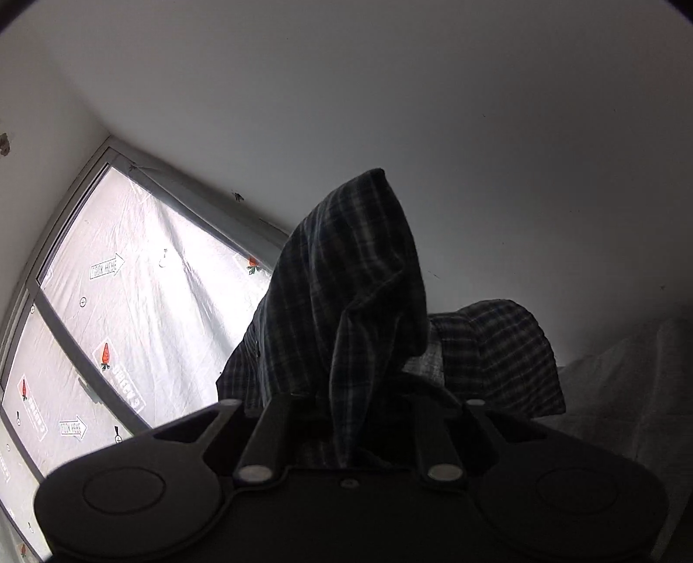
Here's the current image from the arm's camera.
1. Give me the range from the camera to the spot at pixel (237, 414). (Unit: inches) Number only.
3.1
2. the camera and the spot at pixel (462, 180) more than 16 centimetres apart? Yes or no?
Yes
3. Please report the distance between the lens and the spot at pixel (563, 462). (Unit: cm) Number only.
4.8
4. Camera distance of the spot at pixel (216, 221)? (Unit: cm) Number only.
71.2
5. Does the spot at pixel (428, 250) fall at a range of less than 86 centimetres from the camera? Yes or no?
Yes
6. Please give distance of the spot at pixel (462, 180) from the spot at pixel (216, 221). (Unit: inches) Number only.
24.3
